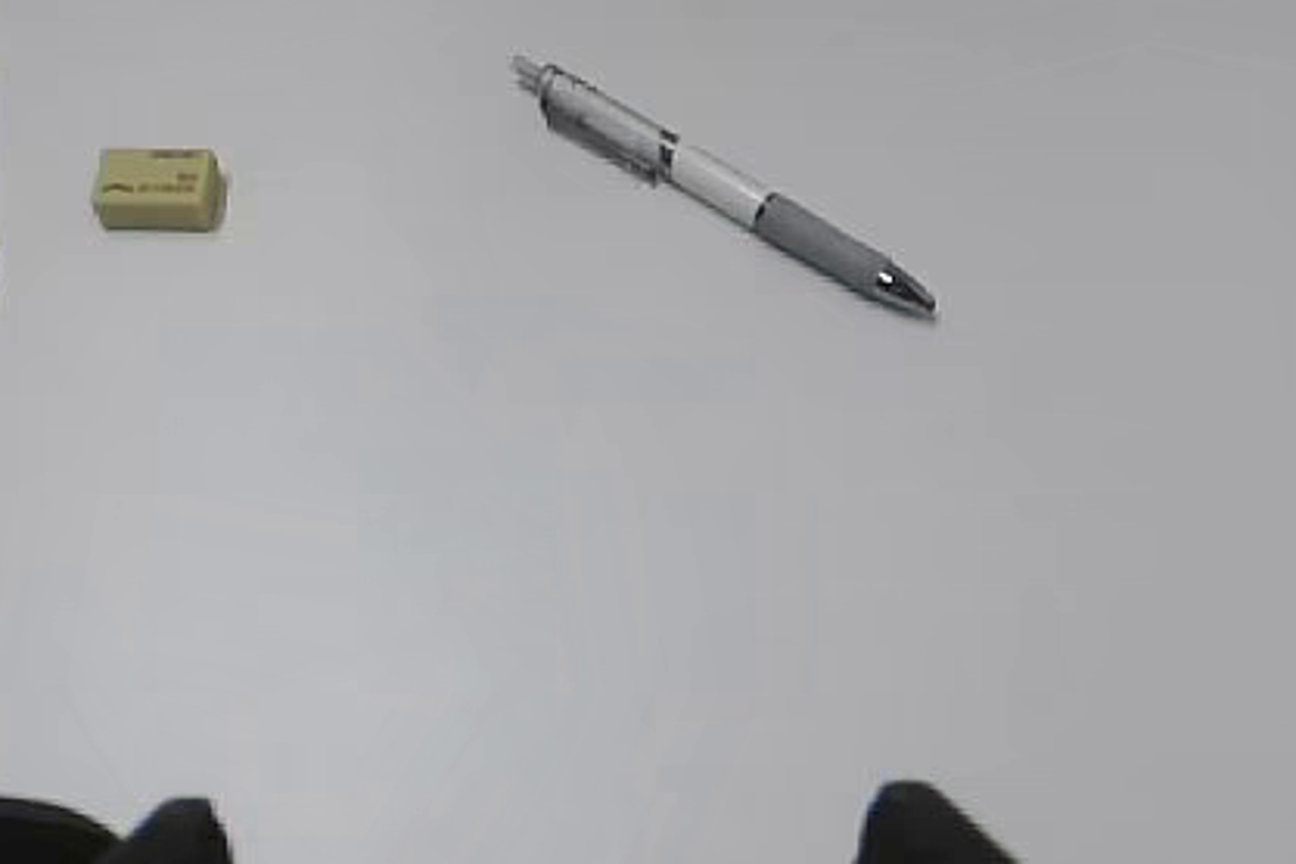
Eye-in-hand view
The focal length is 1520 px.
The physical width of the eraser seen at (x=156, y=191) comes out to 2.3 centimeters.
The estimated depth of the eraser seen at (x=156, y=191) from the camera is 42.9 centimeters.
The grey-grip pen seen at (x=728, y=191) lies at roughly 41.9 centimeters from the camera.
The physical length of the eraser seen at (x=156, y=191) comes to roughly 3.6 centimeters.
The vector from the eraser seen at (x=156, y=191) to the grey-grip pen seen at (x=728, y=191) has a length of 15.9 centimeters.
